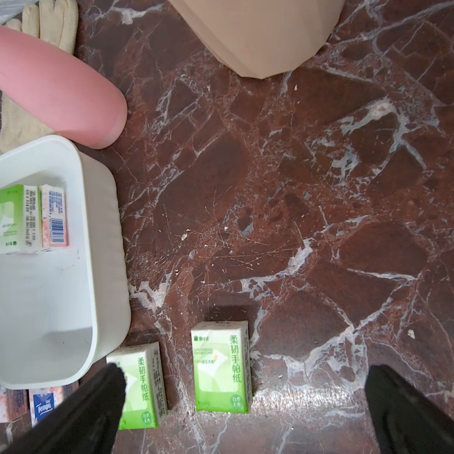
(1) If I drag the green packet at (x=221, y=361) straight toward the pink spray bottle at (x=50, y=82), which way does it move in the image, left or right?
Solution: Left
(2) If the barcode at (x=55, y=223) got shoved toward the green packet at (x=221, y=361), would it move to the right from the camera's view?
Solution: Yes
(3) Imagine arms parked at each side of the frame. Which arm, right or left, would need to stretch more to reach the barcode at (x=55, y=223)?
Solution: Right
